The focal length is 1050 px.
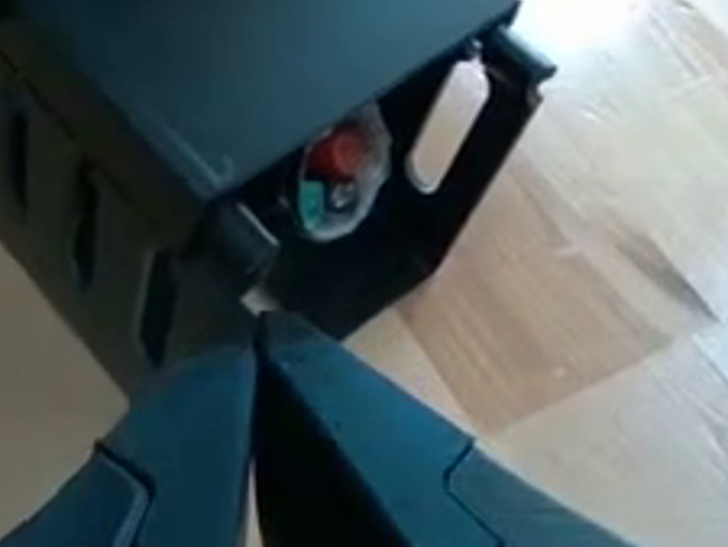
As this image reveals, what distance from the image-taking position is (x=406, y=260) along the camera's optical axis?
0.15m

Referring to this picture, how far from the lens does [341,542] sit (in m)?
0.07

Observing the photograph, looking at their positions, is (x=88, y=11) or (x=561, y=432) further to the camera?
(x=561, y=432)

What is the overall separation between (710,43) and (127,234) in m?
0.13

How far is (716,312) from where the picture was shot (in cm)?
16.8

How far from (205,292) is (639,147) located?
0.319ft

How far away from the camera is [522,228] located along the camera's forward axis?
16.7 centimetres

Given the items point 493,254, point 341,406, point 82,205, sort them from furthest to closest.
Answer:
point 493,254 > point 82,205 > point 341,406

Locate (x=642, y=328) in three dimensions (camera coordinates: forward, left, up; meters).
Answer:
(0.163, -0.040, -0.008)

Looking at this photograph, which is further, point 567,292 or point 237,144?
point 567,292

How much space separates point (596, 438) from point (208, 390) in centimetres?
8.2

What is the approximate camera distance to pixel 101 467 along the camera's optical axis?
70 millimetres

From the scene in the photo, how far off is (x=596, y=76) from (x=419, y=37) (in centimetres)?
7.7

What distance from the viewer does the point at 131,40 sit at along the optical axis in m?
0.11

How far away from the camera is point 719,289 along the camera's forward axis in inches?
6.71

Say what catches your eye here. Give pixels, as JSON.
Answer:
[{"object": "cables", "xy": [341, 179]}]

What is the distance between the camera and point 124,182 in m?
0.11

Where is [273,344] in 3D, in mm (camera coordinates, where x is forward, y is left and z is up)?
(96, 9, -6)
